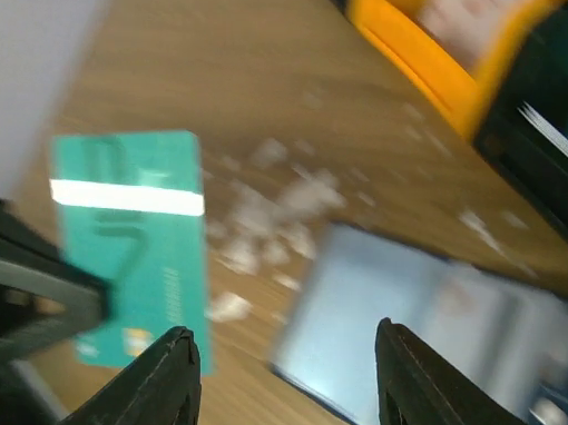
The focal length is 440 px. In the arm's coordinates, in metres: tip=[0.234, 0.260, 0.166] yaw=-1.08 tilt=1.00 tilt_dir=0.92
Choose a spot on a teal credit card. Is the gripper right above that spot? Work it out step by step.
Teal credit card: pixel (126, 190)
Where the gripper would land: (461, 371)
Gap right in the image: about -0.062 m
Gap up in the image: about 0.054 m
Image right, in the arm's axes = (cos(yaw), sin(yaw)) = (cos(-1.08), sin(-1.08)) = (0.471, -0.882)
Image up, in the arm's axes = (-sin(yaw), cos(yaw)) = (0.882, 0.471)
Move = gap right * image right + gap up * image up = -0.062 * (0.471, -0.882) + 0.054 * (0.882, 0.471) = (0.018, 0.080) m
Target = tip + move = (0.234, 0.260) + (0.018, 0.080) = (0.252, 0.340) m
Distance to move = sqrt(0.018^2 + 0.080^2) = 0.082 m
Lined up (within 0.02 m)? 0.082 >= 0.02, so no
